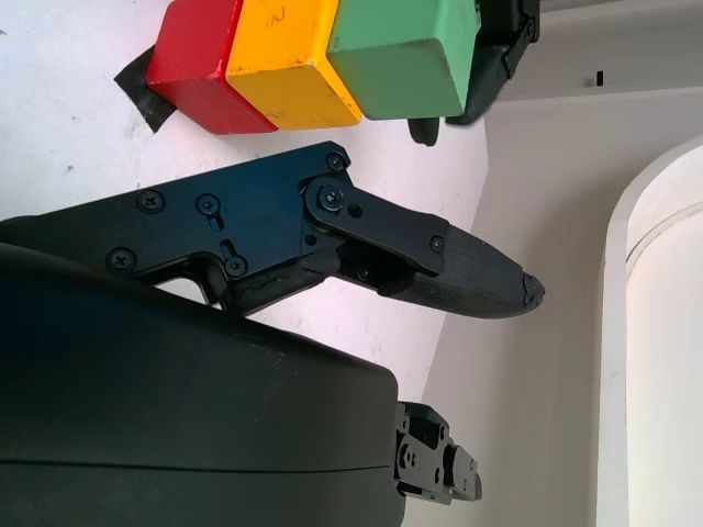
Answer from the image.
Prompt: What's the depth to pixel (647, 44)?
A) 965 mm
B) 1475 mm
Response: B

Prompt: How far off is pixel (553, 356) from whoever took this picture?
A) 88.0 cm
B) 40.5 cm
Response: A

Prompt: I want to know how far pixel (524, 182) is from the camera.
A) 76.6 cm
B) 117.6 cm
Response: B

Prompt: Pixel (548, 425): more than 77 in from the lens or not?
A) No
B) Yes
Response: A

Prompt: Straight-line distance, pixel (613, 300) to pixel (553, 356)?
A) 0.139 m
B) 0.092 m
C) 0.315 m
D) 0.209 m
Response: D

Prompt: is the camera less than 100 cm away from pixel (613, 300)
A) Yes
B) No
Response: A

